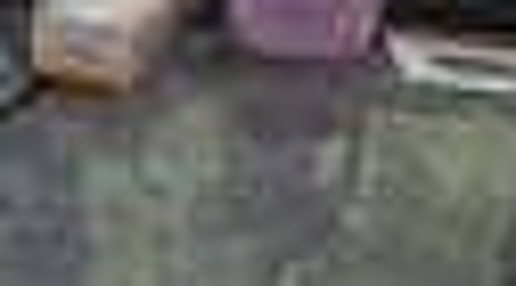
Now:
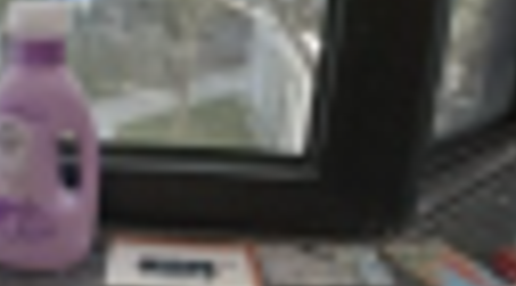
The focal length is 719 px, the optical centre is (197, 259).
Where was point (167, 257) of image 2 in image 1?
[460, 54]
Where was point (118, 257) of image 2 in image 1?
[403, 51]
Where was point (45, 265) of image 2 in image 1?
[320, 53]
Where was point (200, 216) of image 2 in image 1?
[480, 15]
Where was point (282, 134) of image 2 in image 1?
out of view
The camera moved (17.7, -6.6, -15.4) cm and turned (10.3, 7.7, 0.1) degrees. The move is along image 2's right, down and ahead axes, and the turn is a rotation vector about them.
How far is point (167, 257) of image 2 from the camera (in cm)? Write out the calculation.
In image 1: (460, 54)
Lens distortion: too large to triangulate
Depth ≈ 77.9 cm
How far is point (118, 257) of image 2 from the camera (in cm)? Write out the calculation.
In image 1: (403, 51)
Lens distortion: too large to triangulate
Depth ≈ 76.9 cm
